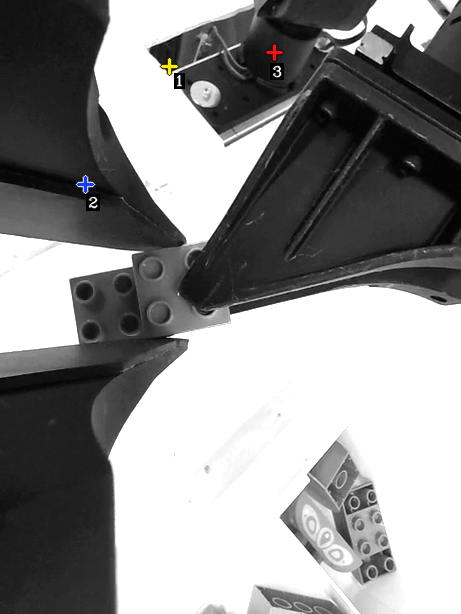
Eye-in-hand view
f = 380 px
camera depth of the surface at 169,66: 36.8 centimetres.
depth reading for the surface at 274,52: 34.5 centimetres.
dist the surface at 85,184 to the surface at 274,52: 35.8 centimetres.
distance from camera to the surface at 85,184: 6.7 centimetres.
